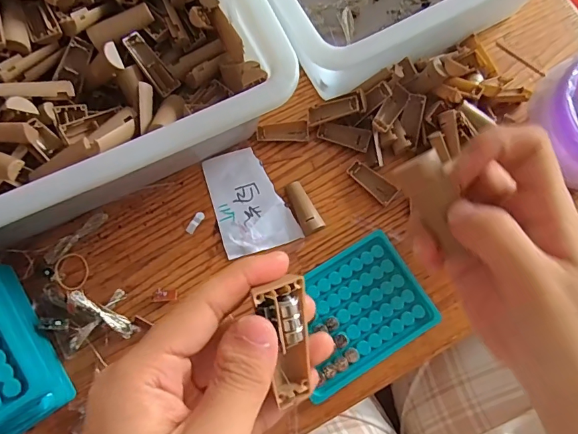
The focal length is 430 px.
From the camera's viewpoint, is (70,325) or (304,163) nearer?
(70,325)

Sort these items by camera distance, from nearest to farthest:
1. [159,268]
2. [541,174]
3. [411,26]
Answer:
1. [541,174]
2. [411,26]
3. [159,268]

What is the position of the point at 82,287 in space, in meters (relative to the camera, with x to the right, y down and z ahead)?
(-0.181, 0.061, 0.375)

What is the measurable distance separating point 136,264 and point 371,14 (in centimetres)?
33.2

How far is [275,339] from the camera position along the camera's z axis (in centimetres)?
15.0

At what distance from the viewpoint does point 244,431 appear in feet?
0.44

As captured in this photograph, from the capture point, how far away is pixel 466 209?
0.600 ft

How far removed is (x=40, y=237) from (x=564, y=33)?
552 mm

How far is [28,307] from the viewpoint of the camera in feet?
1.18

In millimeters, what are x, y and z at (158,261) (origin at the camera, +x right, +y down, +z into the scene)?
(-118, 41, 387)

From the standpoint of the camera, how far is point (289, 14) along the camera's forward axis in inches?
12.57

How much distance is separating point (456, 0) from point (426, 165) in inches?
8.96

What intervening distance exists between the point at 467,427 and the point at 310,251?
21.4cm

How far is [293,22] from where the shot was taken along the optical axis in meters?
0.32

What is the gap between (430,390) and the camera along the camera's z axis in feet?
1.36

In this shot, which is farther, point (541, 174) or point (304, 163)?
point (304, 163)

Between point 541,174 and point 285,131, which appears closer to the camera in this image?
point 541,174

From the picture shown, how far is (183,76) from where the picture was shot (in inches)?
13.71

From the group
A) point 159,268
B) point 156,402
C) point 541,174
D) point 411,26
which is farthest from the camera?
point 159,268

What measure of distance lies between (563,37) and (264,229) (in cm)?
36.3

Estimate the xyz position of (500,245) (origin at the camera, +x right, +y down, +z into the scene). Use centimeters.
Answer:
(8.4, 1.1, 16.9)

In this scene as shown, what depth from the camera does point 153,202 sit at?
39.8cm
